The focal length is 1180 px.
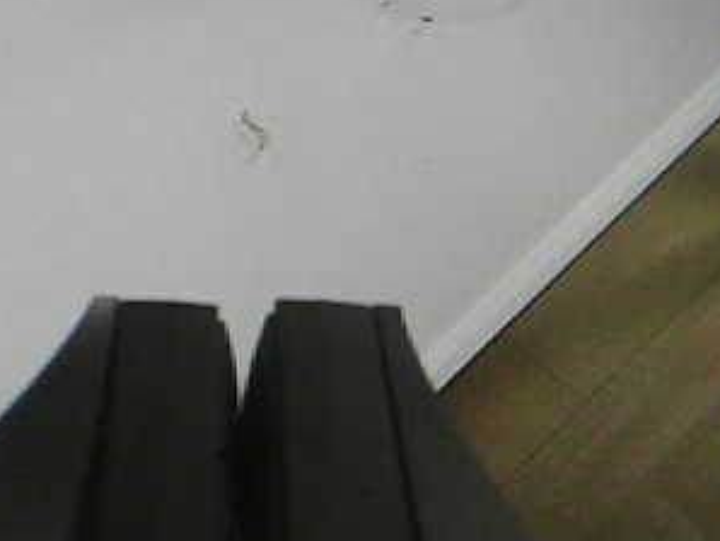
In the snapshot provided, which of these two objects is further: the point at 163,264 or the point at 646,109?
the point at 646,109

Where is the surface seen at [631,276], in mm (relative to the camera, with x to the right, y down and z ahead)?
(261, 3, 1191)

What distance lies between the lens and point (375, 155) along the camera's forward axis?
15.21 inches

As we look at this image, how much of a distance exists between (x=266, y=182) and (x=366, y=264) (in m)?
0.044

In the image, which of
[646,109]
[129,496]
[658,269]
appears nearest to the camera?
[129,496]

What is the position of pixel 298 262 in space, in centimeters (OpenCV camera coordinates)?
(-1.9, -0.3, 36.7)

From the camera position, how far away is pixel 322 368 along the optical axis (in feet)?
0.341

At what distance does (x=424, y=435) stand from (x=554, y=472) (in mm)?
1031

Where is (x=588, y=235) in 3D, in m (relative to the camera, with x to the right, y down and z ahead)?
(0.069, -0.011, 0.373)

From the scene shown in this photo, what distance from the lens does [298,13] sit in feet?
1.363

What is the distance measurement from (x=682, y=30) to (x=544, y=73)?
5.0 cm

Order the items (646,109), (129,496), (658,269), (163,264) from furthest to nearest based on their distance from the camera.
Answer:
(658,269) > (646,109) > (163,264) > (129,496)

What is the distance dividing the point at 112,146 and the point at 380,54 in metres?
0.098

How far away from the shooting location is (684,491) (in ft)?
3.584

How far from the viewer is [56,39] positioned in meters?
0.411

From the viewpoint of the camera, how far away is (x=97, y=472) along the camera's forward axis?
8.8 centimetres

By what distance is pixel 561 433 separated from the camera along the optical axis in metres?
1.117

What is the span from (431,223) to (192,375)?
275mm

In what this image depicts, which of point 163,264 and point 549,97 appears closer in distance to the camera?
point 163,264

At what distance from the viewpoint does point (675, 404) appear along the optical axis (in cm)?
112.9

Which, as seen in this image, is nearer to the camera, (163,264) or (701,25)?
(163,264)

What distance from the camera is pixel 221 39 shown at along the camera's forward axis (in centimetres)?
41.0

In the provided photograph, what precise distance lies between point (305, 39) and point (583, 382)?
0.784 metres
